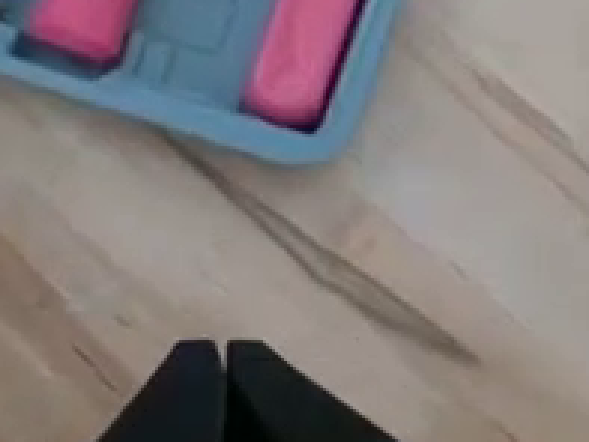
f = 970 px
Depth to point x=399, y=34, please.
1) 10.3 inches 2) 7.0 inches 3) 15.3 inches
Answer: 1) 10.3 inches
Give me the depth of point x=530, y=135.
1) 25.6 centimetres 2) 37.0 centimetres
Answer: 1) 25.6 centimetres
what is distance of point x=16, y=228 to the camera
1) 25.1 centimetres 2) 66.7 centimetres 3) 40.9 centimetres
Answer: 1) 25.1 centimetres
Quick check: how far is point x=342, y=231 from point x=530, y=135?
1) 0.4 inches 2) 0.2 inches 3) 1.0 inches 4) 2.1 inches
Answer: 4) 2.1 inches
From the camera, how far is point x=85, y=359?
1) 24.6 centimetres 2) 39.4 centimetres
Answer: 1) 24.6 centimetres
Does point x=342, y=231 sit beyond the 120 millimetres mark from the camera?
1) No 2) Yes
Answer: 2) Yes
